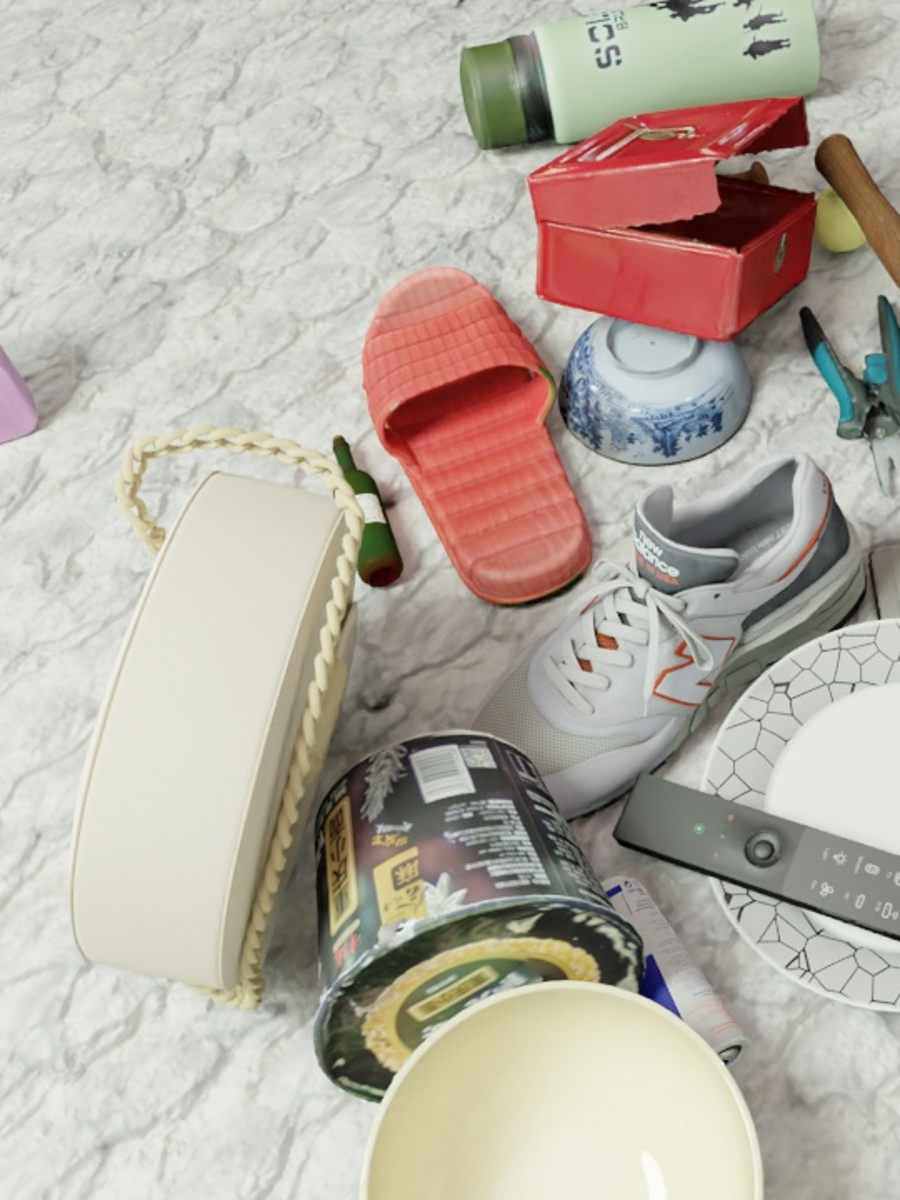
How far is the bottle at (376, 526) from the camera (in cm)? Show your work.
Opposite edges: (342, 436), (374, 587)
True size across the view ≈ 8.5 cm
Apparent size = sqrt((374 - 342)^2 + (587 - 436)^2) = 154 px
Focal length ≈ 1530 px
Distance = focal length * true size / apparent size = 1530 * 8.5 / 154 = 84.4 cm
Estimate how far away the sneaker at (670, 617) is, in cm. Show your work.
Opposite edges: (480, 731), (817, 465)
True size across the view ≈ 20.4 cm
Apparent size = sqrt((817 - 480)^2 + (731 - 465)^2) = 429 px
Distance = focal length * true size / apparent size = 1530 * 20.4 / 429 = 72.8 cm
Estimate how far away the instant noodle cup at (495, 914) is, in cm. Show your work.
Opposite edges: (380, 751), (380, 1100)
True size across the view ≈ 14.9 cm
Apparent size = 1100 - 751 = 349 px
Distance = focal length * true size / apparent size = 1530 * 14.9 / 349 = 65.3 cm
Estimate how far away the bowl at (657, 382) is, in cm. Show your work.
Opposite edges: (560, 390), (752, 390)
True size across the view ≈ 11.0 cm
Apparent size = 752 - 560 = 192 px
Distance = focal length * true size / apparent size = 1530 * 11.0 / 192 = 87.7 cm
